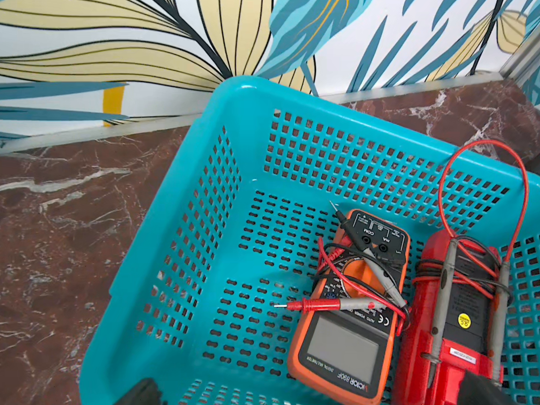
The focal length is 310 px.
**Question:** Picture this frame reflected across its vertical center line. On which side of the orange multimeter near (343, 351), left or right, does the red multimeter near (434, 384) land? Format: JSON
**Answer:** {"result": "left"}

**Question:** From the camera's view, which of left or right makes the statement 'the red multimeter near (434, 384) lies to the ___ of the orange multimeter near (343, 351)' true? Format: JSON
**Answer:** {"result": "right"}

